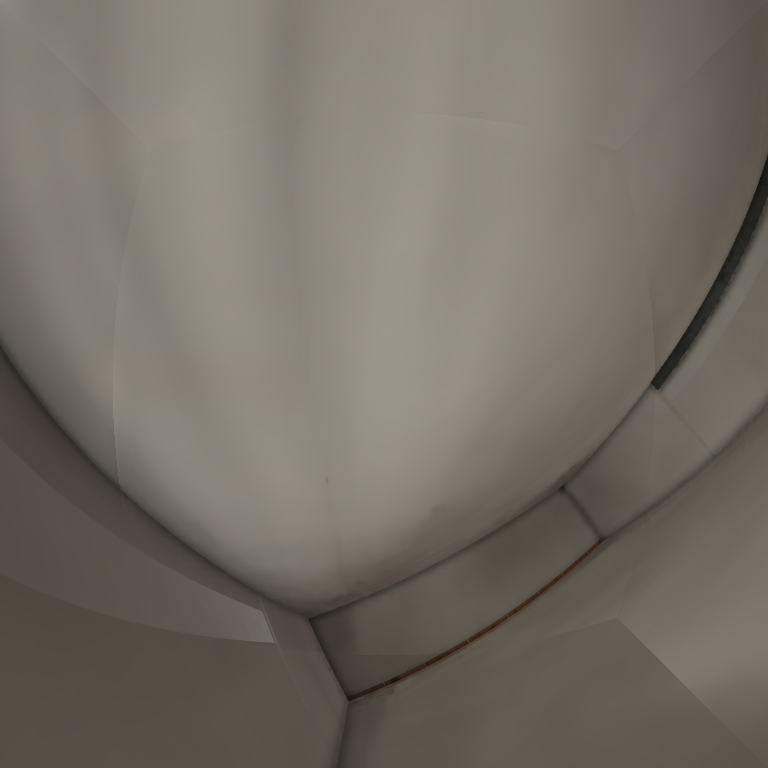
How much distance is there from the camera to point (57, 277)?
0.330 feet

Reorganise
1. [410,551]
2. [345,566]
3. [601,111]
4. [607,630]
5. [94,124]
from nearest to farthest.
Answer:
[94,124] → [601,111] → [607,630] → [345,566] → [410,551]

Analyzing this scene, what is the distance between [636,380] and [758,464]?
44.2 centimetres

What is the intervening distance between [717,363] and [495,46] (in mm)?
1137

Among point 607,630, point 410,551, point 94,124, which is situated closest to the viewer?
point 94,124

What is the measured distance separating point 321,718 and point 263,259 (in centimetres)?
74.0

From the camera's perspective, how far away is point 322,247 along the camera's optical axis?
0.535 ft

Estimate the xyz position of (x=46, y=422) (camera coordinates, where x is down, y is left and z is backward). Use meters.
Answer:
(0.022, 0.196, -0.131)

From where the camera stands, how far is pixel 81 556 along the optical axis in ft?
0.404

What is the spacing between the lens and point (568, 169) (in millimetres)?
188

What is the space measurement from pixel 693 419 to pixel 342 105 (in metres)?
1.288

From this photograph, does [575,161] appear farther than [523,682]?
No

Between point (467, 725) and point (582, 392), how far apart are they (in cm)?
58.3

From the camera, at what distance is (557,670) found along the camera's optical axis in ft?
1.134

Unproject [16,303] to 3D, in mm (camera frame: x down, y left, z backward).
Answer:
(-38, 173, -93)

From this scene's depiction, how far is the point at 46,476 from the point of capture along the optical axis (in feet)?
0.387

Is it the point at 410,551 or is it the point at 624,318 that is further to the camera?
the point at 410,551

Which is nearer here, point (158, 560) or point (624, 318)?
point (158, 560)

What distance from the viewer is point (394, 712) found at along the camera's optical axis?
53.4cm

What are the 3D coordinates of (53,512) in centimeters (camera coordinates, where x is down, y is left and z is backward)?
(6.8, 17.5, -11.4)

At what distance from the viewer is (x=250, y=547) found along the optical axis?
1.232 feet

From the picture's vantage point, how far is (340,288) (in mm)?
186

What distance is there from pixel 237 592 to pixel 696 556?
71.0 cm
